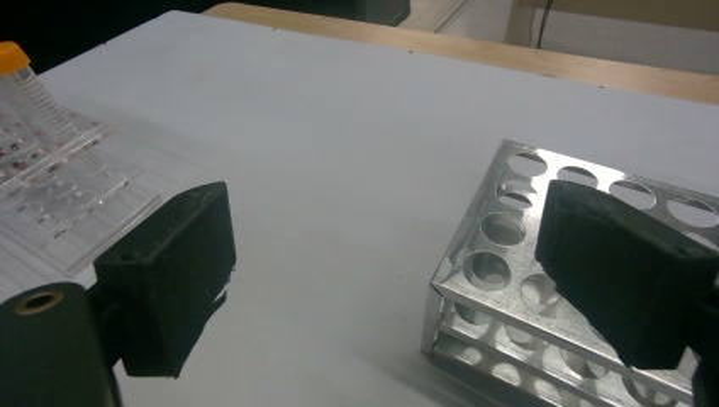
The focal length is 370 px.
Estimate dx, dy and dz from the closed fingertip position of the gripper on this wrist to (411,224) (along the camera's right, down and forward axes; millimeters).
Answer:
(28, 8, 146)

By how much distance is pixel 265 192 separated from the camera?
0.949 ft

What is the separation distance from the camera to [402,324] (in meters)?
0.210

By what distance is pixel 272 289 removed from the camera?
0.757ft

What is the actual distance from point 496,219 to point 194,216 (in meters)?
0.129

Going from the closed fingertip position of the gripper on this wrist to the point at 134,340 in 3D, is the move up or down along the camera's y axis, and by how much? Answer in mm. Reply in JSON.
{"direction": "down", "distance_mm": 18}

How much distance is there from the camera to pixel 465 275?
0.147m

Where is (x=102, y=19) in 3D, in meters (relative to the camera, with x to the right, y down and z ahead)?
(-0.552, -0.396, 0.788)

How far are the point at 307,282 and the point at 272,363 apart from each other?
0.170 feet

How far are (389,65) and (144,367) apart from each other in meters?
0.399

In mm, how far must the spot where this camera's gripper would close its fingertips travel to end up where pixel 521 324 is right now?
67

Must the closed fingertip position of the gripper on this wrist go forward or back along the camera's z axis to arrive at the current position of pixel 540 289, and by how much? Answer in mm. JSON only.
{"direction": "forward", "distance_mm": 29}

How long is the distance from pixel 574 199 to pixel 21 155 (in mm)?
295

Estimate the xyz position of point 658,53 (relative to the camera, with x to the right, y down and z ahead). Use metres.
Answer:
(1.404, -0.702, 1.715)

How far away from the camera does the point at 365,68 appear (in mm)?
411

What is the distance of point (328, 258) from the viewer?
9.60 inches

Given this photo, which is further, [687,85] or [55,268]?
[687,85]

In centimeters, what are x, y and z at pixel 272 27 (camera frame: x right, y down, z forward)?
(-11.9, -24.1, 50.5)

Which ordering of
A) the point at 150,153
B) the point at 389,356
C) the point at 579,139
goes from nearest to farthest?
the point at 389,356
the point at 579,139
the point at 150,153

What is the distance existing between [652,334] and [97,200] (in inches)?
11.67

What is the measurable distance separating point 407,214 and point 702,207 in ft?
0.512

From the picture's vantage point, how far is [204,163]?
1.040 ft

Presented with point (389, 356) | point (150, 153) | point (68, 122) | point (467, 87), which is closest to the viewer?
point (389, 356)

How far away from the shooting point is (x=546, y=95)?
1.160ft

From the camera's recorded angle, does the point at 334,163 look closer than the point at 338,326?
No

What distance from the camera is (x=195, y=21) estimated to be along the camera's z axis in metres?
0.539

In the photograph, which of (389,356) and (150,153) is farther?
(150,153)
